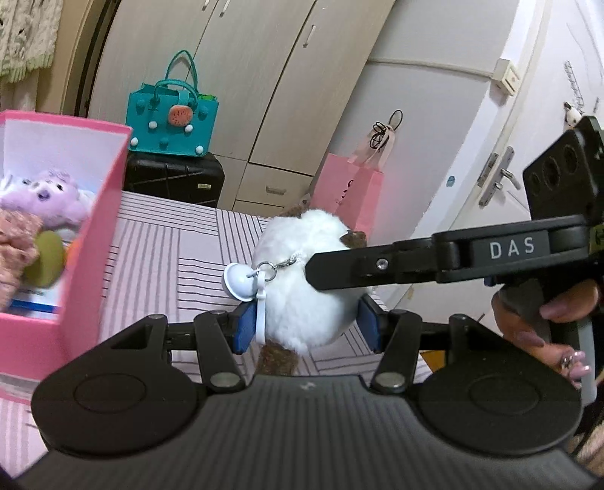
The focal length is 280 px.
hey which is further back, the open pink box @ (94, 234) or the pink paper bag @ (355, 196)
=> The pink paper bag.
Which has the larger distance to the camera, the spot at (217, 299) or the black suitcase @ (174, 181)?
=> The black suitcase @ (174, 181).
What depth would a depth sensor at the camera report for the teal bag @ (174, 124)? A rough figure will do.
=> 30 inches.
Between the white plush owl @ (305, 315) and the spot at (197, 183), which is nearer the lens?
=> The white plush owl @ (305, 315).
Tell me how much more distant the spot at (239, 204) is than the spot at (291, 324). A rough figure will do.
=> 45 inches.
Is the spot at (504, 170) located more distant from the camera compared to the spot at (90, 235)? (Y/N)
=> Y.
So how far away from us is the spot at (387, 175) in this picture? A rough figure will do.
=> 37 inches.
